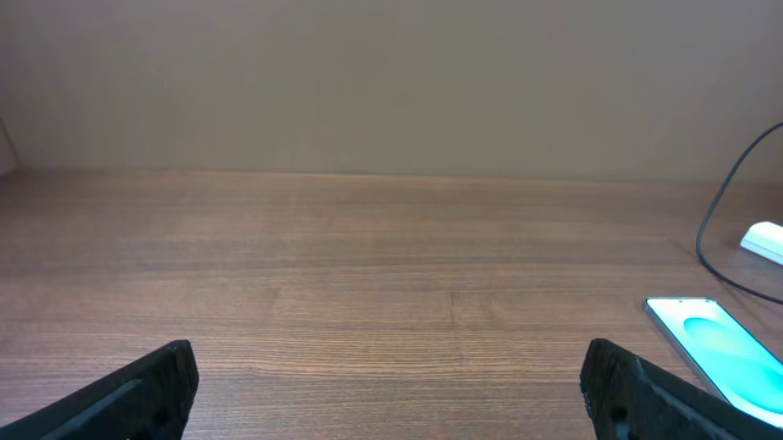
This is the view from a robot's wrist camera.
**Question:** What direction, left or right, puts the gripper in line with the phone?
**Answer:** Right.

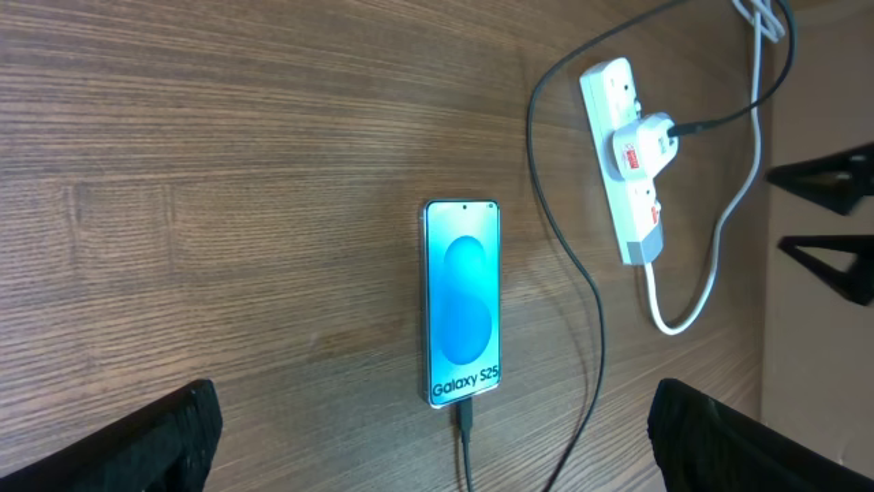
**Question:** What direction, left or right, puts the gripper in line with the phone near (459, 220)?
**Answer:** Right.

